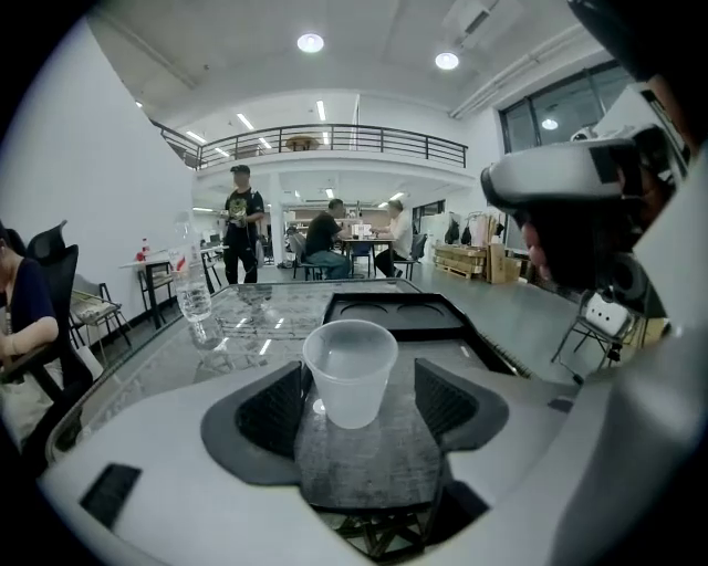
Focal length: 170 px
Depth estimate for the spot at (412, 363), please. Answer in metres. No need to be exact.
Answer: About 0.19 m from the camera.
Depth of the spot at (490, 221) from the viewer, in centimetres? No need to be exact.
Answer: Somewhere near 316 cm.
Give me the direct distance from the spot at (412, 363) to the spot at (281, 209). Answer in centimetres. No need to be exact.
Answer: Close to 430 cm.
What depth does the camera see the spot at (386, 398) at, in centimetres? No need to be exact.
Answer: The camera is 15 cm from the spot at (386, 398).
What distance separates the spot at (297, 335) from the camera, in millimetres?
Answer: 275 mm from the camera.
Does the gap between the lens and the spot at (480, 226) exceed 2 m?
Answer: Yes.
